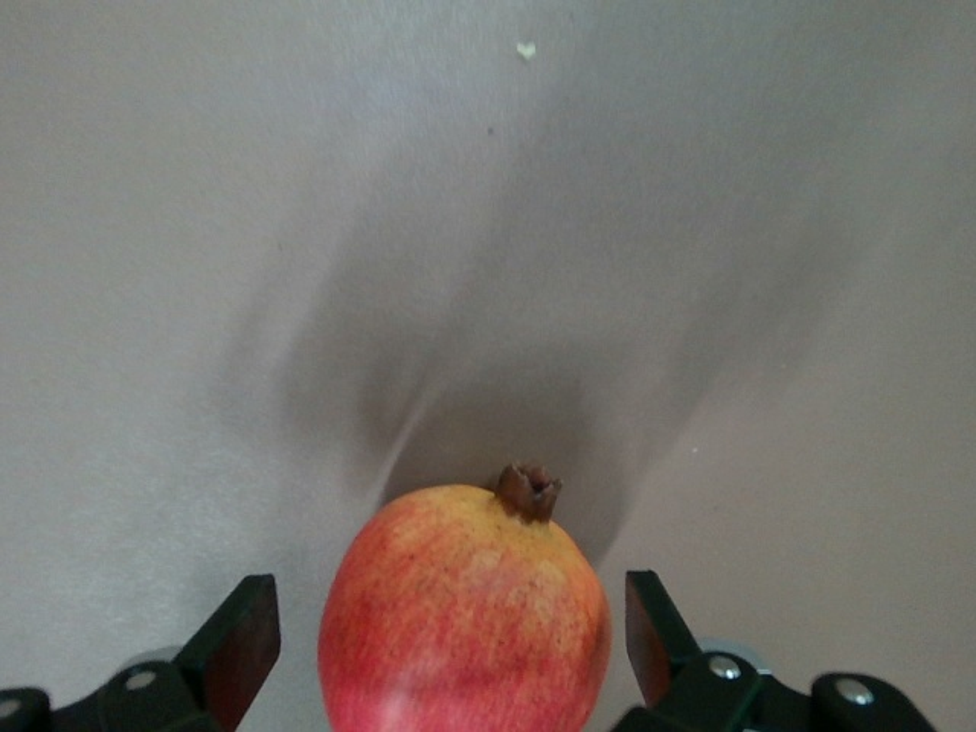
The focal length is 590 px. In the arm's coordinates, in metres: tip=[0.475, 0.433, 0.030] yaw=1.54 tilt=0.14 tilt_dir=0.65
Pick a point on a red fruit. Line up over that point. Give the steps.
Red fruit: at (465, 618)
Going straight down, the gripper lands at: (452, 583)
Gap right in the picture ~ 0.003 m
Gap up in the picture ~ 0.008 m (as if seen from straight overhead; perspective puts the point's pixel below the landing spot)
Picture right, in the arm's axes = (cos(yaw), sin(yaw)) = (cos(1.54), sin(1.54)) = (0.031, 1.000)
Picture up, in the arm's axes = (-sin(yaw), cos(yaw)) = (-1.000, 0.031)
Move = gap right * picture right + gap up * picture up = 0.003 * (0.031, 1.000) + 0.008 * (-1.000, 0.031) = (-0.008, 0.003) m
Target = tip + move = (0.475, 0.433) + (-0.008, 0.003) = (0.467, 0.436) m
Length of the move = sqrt((-0.008)**2 + 0.003**2) = 0.009 m
Lined up already (within 0.02 m)? 0.009 < 0.02, so yes
